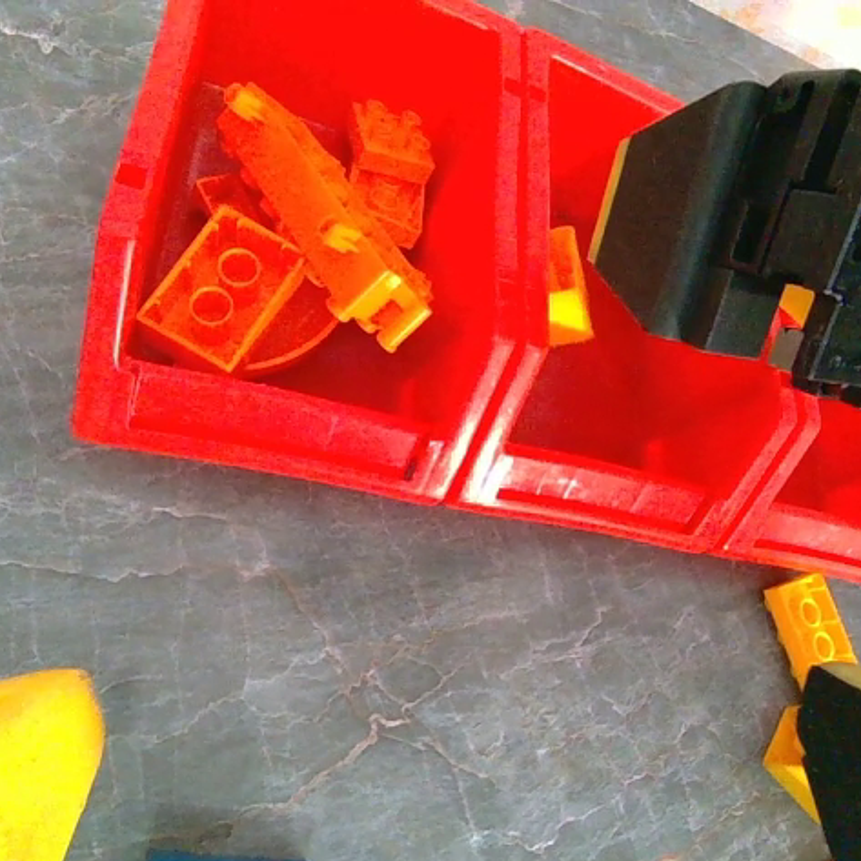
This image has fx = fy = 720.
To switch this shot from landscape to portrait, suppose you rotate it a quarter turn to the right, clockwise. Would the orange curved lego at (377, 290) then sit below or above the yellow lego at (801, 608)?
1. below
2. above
2
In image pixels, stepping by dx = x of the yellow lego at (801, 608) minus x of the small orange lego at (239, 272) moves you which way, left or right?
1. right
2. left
1
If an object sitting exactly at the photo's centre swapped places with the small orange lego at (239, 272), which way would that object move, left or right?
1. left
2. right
1
